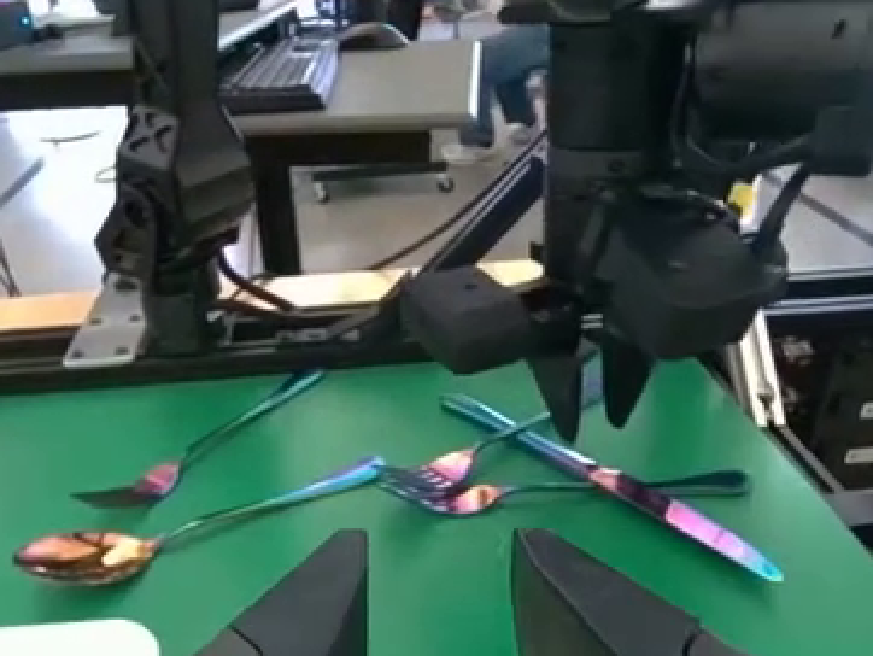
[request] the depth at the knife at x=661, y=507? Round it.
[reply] Roughly 0.41 m
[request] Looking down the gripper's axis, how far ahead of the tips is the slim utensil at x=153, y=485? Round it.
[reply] Roughly 0.31 m
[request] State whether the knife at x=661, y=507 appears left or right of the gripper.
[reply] Right
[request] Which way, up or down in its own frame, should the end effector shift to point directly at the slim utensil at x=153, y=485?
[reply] Down
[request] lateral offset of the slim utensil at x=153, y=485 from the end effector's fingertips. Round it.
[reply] 0.14 m left
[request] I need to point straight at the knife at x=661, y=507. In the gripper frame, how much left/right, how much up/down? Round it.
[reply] 0.13 m right, 0.12 m down
